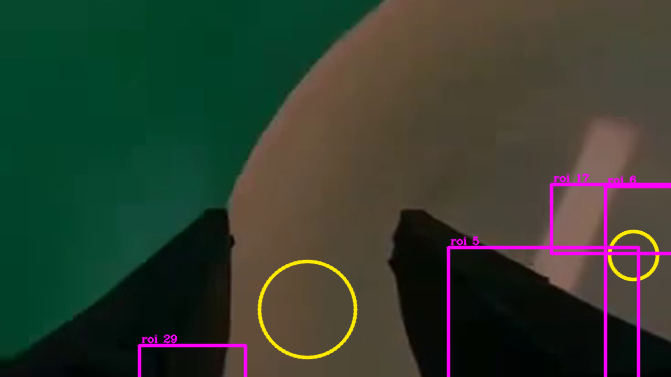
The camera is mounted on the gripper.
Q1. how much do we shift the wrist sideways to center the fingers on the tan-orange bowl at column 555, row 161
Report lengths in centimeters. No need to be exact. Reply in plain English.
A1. Just about 6 cm to the right.

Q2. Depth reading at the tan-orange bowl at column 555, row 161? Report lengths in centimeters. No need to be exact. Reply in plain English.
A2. Estimated at 15 cm.

